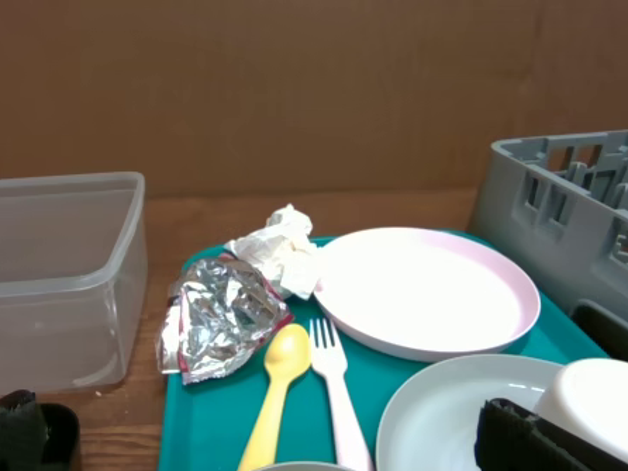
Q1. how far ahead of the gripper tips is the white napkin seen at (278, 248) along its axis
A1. Around 27.1cm forward.

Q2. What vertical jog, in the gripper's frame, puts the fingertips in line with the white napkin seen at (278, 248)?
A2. You'd move 9.0cm down.

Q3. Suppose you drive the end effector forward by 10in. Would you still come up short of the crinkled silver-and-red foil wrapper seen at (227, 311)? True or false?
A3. False.

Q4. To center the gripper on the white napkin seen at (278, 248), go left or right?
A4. From what I can see, right.

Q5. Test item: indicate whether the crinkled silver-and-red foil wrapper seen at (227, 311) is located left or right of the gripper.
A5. Left, I think.

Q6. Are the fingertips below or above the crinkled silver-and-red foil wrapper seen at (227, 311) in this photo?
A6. The fingertips appear below the crinkled silver-and-red foil wrapper seen at (227, 311) in the photo.

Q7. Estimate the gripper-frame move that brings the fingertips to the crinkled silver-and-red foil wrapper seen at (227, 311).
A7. You'd move 2.5cm left, 10.5cm down and 20.1cm forward.

